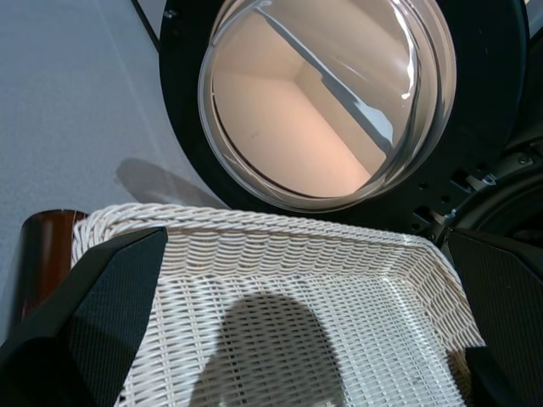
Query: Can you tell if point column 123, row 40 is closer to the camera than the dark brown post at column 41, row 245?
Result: No.
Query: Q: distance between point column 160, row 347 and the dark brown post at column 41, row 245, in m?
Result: Best guess: 0.107 m.
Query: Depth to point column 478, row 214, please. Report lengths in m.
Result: Somewhere near 0.436 m.
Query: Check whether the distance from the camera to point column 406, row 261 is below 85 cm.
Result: Yes.
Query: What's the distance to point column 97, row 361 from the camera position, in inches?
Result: The camera is 2.7 in from point column 97, row 361.
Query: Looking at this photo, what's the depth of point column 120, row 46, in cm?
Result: Around 101.7 cm.
